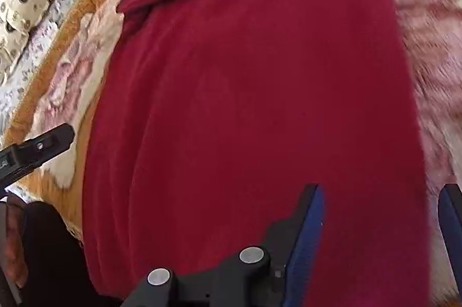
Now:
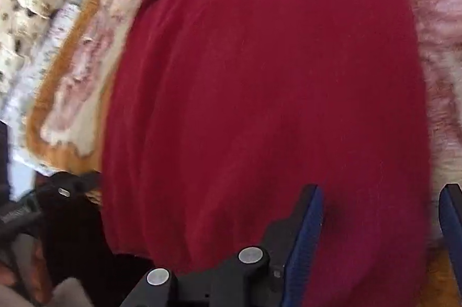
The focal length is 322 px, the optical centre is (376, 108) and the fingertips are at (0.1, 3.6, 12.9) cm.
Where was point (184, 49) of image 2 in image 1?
[171, 90]
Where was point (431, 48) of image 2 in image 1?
[429, 117]
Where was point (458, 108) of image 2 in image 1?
[456, 179]
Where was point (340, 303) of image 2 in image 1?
out of view
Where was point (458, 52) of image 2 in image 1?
[455, 122]
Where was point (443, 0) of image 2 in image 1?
[440, 65]
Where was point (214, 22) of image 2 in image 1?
[201, 67]
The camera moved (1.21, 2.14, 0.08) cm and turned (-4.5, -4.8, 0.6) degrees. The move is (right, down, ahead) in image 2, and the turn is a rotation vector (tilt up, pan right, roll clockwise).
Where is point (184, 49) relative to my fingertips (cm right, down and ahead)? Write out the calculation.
Match in image 1: (171, 90)
Lens distortion: too large to triangulate
Depth by eye: about 22.6 cm
Right of the camera: about -15.7 cm
Down from the camera: about -4.9 cm
From the fingertips = (right, down, depth) - fingertips = (-15.7, -4.9, 22.6) - (0.1, 3.6, 12.9) = (-15.8, -8.5, 9.7) cm
If I closed now, would that point be between the fingertips? no
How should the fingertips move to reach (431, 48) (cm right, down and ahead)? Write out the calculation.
Match in image 1: (429, 117)
Lens distortion: small
Without the rotation = (429, 117) rotated by (4.5, 4.8, -0.6) degrees = (457, 91)
Shift in y = 91 - 48 = 43 px
Pixels from centre = 91 - 108 = -17 px
Depth = (focal length * move down - pixels from centre * move ahead) / shift = (322 * 2.14 - (-17) * 0.08) / 43 = (689.08 - (-1.36)) / 43 = 690.44 / 43 = 16.1 cm
Right of the camera = (x - centre x) * depth / focal length = (431 - 376) * 16.1 / 322 = 2.8 cm
Down from the camera = (y - centre y) * depth / focal length = (48 - 108) * 16.1 / 322 = -3.0 cm
From the fingertips = (right, down, depth) - fingertips = (2.8, -3.0, 16.1) - (0.1, 3.6, 12.9) = (2.7, -6.6, 3.2) cm
If I closed now, would that point be between the fingertips? no
